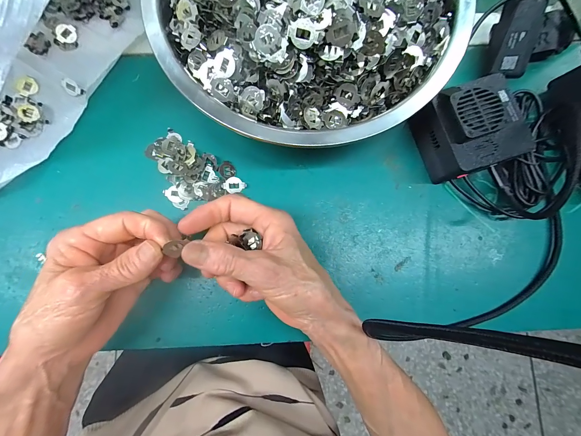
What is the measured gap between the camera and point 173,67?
20.1 centimetres

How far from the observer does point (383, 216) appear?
0.852 feet

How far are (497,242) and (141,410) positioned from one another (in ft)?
1.443

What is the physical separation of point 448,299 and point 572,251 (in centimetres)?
33.3

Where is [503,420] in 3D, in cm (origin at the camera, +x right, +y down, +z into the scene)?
(76.6, 72.9, 93.7)

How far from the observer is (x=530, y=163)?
24.6 cm

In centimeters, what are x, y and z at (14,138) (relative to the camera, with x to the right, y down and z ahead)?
(-27.9, -8.0, 26.3)

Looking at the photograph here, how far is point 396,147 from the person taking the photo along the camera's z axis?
0.885ft

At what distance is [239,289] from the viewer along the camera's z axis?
0.636ft

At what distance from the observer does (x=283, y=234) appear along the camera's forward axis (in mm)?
187

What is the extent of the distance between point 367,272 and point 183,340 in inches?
7.31

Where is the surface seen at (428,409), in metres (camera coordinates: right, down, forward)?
(0.121, 0.168, 0.228)

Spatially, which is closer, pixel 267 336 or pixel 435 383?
pixel 267 336

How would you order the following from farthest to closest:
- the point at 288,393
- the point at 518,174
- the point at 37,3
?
the point at 288,393 > the point at 518,174 > the point at 37,3

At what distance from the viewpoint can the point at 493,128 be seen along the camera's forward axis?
211mm

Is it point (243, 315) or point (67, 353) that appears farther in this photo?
point (243, 315)

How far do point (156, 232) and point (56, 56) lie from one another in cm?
25.4

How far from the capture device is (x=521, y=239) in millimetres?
258

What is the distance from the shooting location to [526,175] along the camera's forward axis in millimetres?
245

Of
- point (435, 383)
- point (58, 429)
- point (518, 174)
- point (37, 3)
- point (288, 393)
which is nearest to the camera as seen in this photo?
point (37, 3)

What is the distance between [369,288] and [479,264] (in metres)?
0.110

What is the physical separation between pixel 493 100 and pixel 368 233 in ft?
0.493

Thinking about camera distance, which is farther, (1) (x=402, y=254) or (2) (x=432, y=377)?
(2) (x=432, y=377)
